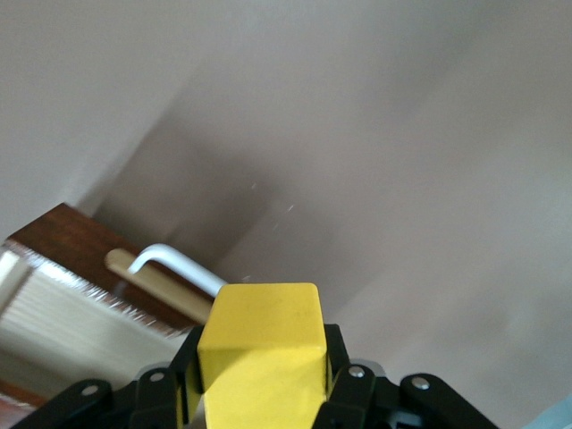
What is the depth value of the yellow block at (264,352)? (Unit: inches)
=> 5.3 in.
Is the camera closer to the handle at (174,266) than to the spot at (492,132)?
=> Yes.
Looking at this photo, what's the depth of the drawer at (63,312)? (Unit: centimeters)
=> 33.6 cm.
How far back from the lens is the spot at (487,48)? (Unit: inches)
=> 14.9 in.
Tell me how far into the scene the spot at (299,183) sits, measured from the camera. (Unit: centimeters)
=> 43.0 cm.
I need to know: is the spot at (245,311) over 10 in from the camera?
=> No.
